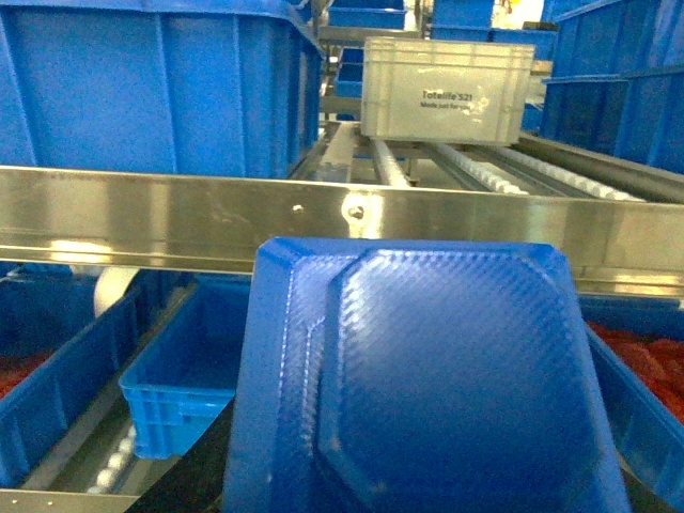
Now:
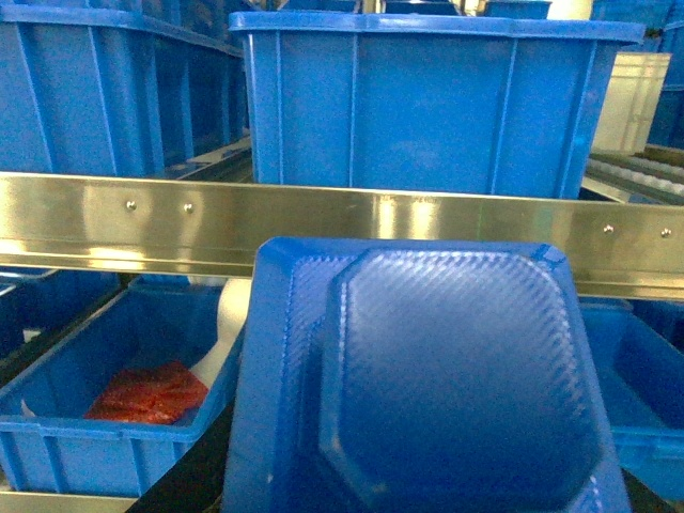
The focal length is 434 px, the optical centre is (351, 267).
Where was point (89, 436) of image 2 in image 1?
out of view
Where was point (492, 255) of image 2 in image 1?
on the gripper
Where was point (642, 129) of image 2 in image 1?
[515, 121]
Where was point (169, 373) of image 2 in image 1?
[36, 361]
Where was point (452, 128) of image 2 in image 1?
[124, 109]
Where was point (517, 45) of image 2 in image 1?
[164, 25]
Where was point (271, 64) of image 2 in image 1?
out of view
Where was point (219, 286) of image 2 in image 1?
[98, 276]
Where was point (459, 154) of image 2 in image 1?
[139, 135]
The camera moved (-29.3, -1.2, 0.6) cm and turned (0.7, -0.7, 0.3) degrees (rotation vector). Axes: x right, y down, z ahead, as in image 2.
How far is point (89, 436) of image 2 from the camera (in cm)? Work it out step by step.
Match in image 1: out of view, so can't triangulate
Estimated depth ≈ 62.6 cm
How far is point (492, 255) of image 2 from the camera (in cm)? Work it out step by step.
Match in image 1: it moves with the camera, so can't triangulate
Estimated depth ≈ 7.3 cm
